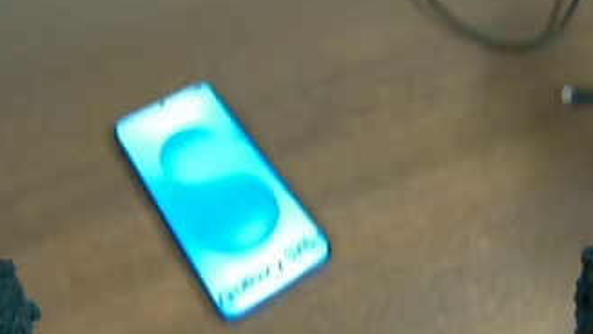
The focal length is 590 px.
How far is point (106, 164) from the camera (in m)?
0.386
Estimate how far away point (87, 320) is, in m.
0.319
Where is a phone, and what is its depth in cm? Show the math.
Location: (252, 242)
Edges: (168, 226), (267, 162)
Size in the image = sqrt((267 - 168)^2 + (226 - 162)^2) = 118 px
Actual size: about 7.2 cm
Depth = focal length * actual size / size in the image = 590 * 7.2 / 118 = 36.0 cm
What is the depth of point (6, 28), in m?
0.465
